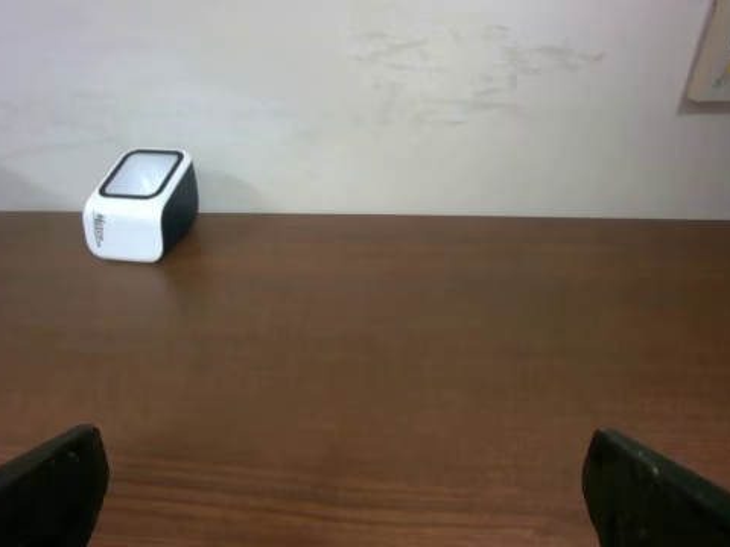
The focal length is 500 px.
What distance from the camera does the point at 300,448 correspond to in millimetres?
303

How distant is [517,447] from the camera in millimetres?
307

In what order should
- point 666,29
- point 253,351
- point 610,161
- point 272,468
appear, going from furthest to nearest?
point 610,161
point 666,29
point 253,351
point 272,468

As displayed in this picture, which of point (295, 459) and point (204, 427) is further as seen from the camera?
point (204, 427)

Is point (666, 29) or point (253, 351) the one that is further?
point (666, 29)

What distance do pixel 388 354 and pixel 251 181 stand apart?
0.329m

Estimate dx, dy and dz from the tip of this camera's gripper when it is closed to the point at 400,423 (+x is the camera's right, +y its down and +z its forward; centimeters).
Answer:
(2.8, 6.3, 22.9)

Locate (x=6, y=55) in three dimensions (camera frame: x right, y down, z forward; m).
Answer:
(-0.412, -0.251, 0.542)

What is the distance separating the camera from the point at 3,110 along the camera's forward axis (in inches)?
22.55

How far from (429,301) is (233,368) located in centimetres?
18.5

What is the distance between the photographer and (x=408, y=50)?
1.742 feet

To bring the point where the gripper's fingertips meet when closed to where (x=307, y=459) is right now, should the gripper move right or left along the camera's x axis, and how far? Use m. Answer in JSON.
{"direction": "left", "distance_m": 0.030}

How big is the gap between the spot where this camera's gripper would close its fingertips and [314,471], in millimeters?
212

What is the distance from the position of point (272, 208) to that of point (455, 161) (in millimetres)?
233

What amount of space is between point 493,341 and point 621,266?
0.201 meters

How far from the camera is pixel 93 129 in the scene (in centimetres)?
58.3

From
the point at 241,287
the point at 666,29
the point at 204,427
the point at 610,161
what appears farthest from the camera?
the point at 610,161

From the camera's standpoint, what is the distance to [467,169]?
59.5 cm

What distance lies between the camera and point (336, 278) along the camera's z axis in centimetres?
48.5

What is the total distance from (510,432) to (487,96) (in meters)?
0.381

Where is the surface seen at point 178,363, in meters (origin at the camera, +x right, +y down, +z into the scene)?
(-0.143, 0.069, 0.371)

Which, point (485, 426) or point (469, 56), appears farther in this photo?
point (469, 56)

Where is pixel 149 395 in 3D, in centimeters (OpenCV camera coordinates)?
(-15.2, 8.7, 34.1)

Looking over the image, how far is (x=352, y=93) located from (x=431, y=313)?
0.276 meters

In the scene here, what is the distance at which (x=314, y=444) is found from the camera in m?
0.306

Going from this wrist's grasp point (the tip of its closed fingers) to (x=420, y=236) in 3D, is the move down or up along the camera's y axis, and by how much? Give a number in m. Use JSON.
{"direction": "up", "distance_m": 0.077}

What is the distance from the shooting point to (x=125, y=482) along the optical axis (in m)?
0.278
